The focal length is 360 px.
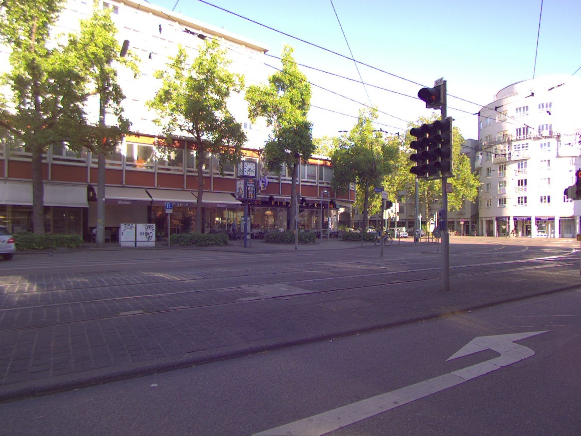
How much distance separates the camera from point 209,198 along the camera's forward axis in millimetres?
27368

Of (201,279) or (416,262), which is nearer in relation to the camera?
(201,279)

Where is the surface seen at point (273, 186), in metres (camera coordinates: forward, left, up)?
(33.20, 1.54, 2.84)

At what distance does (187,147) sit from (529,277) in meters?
25.2

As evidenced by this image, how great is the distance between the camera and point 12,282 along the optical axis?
25.9 ft

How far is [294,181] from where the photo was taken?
34.5 m

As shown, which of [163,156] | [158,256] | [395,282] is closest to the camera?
[395,282]

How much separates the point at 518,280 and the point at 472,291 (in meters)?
2.33

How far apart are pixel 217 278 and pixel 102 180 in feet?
67.2

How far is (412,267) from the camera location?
1158cm

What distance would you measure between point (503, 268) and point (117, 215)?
1011 inches

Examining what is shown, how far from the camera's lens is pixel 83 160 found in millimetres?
24435

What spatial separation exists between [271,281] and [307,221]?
38025mm

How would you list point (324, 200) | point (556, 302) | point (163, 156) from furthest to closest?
point (324, 200)
point (163, 156)
point (556, 302)

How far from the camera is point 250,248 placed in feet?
68.1

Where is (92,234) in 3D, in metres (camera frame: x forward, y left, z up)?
(25.03, 13.99, -1.10)

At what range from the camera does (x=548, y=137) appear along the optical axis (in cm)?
5796

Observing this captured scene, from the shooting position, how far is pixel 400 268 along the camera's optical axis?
11211 mm

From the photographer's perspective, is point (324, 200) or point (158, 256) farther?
point (324, 200)

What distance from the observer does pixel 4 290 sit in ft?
23.0

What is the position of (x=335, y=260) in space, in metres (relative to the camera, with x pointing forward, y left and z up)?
(13.60, -1.69, -1.55)

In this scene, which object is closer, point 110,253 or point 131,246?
point 110,253

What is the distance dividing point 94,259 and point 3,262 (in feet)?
11.1
